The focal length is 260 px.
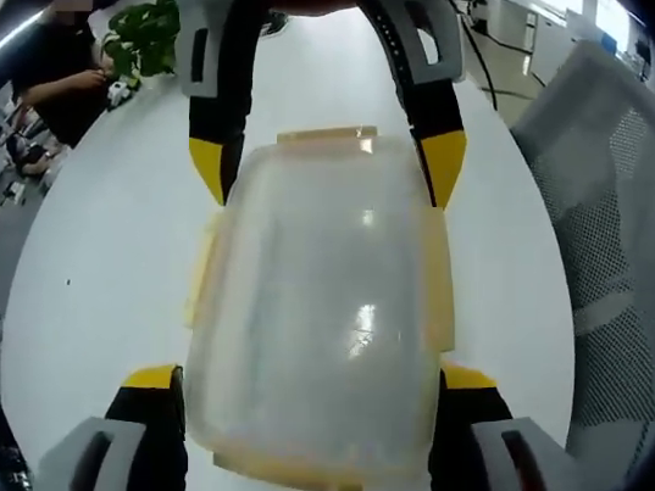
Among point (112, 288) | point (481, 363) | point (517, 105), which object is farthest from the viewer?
point (517, 105)

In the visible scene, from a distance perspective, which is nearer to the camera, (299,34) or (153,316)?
(153,316)

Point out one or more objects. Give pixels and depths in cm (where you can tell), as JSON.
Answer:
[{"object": "person", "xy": [57, 63]}, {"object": "clear plastic food container", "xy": [320, 307]}, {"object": "green plant", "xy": [143, 33]}, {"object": "white table", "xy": [106, 283], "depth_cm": 22.4}, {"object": "grey mesh chair", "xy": [619, 234]}]

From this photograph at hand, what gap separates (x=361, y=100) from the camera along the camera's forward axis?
274mm

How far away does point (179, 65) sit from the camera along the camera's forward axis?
0.262 feet

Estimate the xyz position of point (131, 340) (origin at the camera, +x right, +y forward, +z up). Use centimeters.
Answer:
(-18.9, 18.3, -9.1)

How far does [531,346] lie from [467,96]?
292 mm

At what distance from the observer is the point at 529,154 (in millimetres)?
212

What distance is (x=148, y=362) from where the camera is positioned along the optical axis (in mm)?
171

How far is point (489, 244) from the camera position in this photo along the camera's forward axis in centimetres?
16.8

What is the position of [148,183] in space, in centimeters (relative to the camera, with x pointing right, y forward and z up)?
(-24.8, 28.9, 8.8)

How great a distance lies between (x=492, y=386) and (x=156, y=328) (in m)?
0.24

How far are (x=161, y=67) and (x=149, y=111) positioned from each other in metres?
0.13

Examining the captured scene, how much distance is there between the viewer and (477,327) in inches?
5.66

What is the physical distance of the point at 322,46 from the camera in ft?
1.29

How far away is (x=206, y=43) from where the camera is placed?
0.07 metres

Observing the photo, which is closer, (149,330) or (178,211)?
(149,330)

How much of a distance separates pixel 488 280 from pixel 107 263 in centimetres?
39.8
